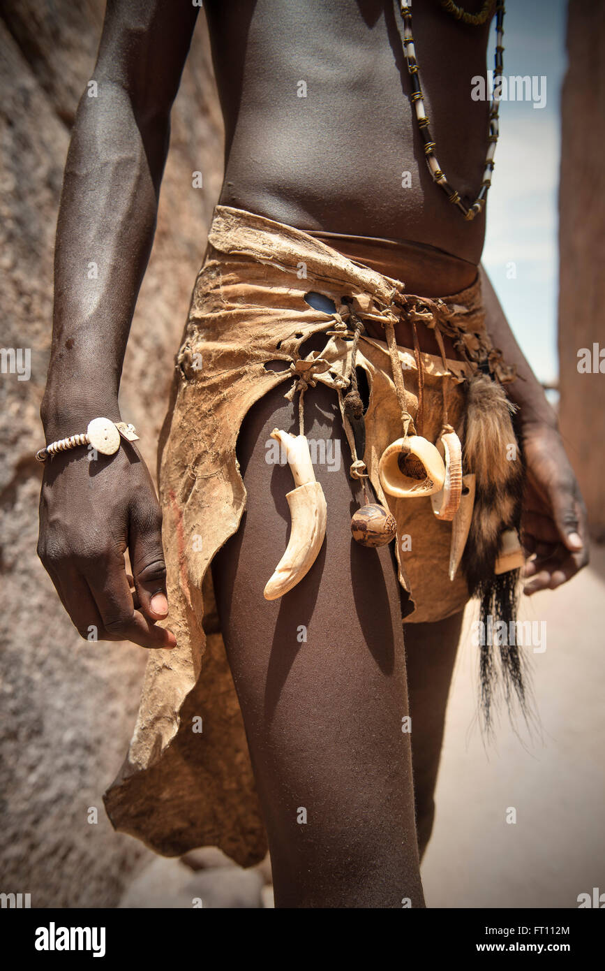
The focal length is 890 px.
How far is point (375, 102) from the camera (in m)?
0.724
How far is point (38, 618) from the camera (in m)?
1.062
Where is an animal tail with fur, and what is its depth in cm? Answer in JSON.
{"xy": [488, 531], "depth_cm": 80.9}
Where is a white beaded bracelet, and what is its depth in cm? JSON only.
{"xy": [94, 438], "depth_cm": 62.7}
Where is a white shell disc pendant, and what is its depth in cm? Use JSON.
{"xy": [411, 468], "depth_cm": 72.5}
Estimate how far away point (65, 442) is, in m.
0.629
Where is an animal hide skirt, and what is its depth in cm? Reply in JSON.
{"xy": [211, 492], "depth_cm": 69.3}
